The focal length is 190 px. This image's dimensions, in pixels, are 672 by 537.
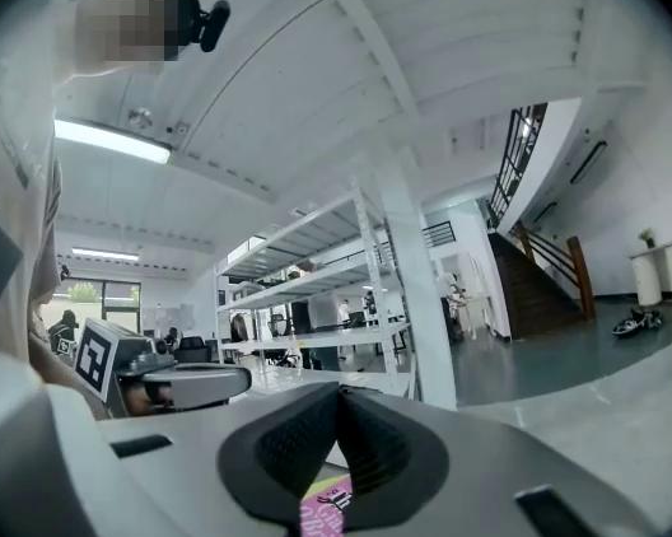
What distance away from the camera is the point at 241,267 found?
80.20 inches

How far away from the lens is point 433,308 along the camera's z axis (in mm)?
1219

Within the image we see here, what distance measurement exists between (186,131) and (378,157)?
5.943ft

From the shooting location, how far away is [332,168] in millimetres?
1975

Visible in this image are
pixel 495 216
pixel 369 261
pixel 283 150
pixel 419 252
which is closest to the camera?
pixel 369 261

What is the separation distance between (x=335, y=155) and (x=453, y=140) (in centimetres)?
559.0

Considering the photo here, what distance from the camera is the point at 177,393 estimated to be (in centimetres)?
12.4

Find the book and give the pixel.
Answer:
(325, 523)

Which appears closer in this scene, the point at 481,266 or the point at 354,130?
the point at 354,130

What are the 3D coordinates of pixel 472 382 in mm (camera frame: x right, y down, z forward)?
(1360, 1106, 1463)

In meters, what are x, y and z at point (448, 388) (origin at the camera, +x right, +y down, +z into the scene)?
(0.780, 0.819, 1.060)

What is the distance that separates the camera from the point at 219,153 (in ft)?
5.577

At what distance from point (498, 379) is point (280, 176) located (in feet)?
10.743

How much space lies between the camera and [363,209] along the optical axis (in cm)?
110.6

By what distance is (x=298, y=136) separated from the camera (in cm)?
176.0

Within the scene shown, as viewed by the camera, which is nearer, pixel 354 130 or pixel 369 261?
pixel 369 261

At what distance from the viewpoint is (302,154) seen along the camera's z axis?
200.5cm

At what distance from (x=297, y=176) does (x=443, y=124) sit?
173.0cm
